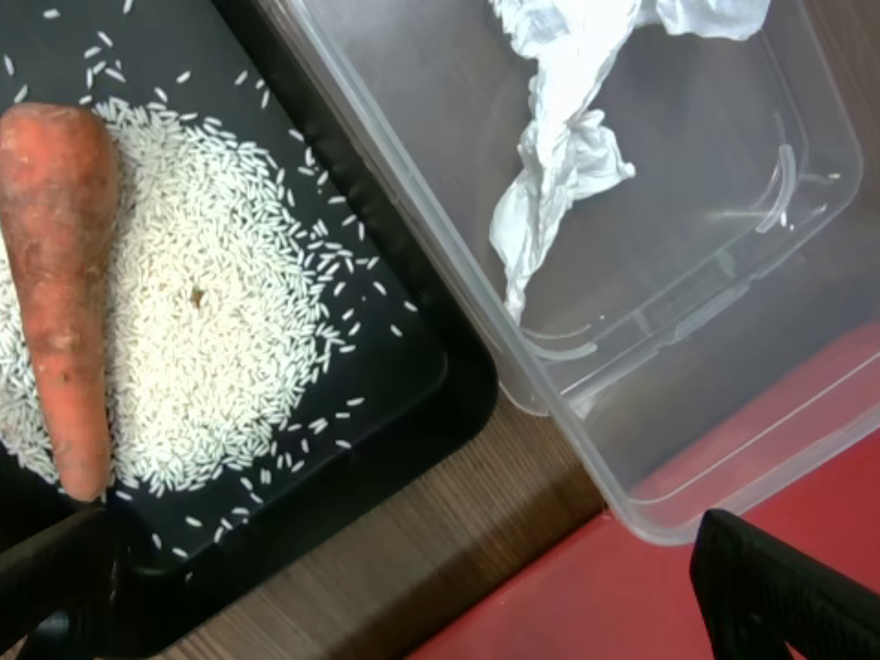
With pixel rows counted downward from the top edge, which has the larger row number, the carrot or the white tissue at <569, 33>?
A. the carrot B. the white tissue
A. the carrot
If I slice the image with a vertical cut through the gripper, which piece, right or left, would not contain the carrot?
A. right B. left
A. right
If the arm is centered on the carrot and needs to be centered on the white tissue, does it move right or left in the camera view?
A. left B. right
B. right
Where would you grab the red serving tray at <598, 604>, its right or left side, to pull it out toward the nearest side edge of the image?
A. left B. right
B. right
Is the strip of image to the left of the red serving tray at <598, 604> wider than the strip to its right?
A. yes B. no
A. yes
